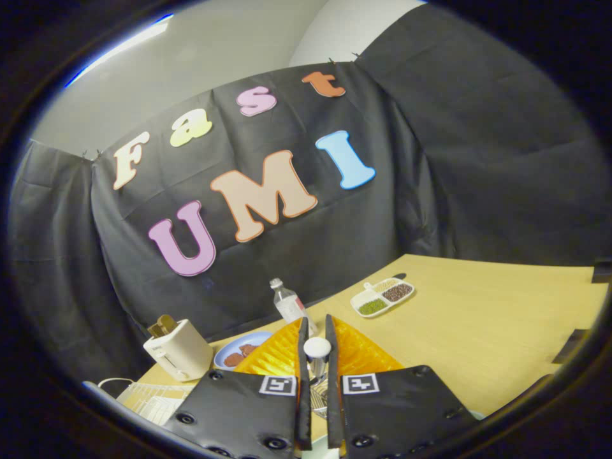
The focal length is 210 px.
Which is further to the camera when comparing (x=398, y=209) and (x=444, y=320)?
(x=398, y=209)

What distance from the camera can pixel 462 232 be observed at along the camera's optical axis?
2.600ft

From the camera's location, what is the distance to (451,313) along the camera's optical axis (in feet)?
0.98

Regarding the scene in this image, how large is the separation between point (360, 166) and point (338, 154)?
0.11m

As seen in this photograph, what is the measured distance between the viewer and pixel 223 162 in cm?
81.2

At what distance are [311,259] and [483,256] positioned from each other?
0.81 m

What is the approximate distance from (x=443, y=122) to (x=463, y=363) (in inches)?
39.69

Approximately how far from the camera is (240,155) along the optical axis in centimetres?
81.9

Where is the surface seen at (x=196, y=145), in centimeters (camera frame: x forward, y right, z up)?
(80.5, -52.0, 45.2)

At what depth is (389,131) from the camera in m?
0.83

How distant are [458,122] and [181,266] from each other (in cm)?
140.1

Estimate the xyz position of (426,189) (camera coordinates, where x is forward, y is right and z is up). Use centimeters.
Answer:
(80.8, 53.6, 21.2)

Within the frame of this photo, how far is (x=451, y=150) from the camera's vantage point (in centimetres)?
70.2

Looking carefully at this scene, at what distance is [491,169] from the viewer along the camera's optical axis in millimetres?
549

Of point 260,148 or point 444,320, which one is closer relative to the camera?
point 444,320

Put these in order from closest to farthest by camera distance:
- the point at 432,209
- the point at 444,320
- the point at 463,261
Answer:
the point at 444,320, the point at 463,261, the point at 432,209

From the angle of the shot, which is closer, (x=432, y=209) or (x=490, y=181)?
(x=490, y=181)

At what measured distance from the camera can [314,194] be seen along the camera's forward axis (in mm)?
835

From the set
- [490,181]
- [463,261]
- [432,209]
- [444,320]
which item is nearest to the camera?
[444,320]

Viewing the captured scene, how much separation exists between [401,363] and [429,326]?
0.344 ft

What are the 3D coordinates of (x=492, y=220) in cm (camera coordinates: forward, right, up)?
(62.0, 78.5, 5.8)

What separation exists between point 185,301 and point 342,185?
914mm

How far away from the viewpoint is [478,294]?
296 millimetres
